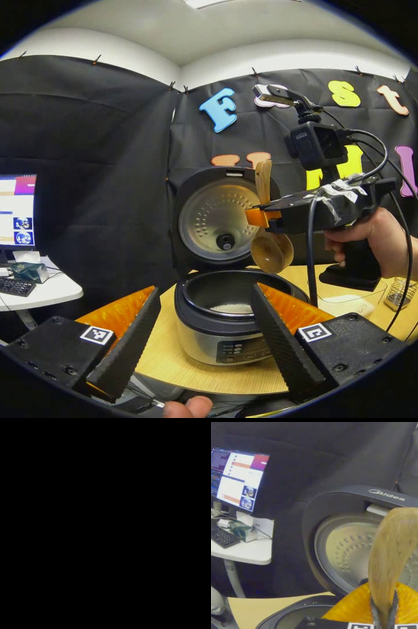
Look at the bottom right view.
### Compute the depth of the surface at (x=283, y=454) in camera coordinates. (Unit: mm)
about 973 mm

### If you stretched a string from the surface at (x=417, y=496) straight to the surface at (x=297, y=427), how long would it be in mm?
about 906 mm

### Distance of the surface at (x=403, y=467) from the lens in mm?
about 890 mm

### What distance is there between the surface at (x=394, y=561) and the surface at (x=283, y=454) in mm?
about 1068 mm

### Estimate depth: the surface at (x=313, y=425). (Unit: mm)
about 904 mm

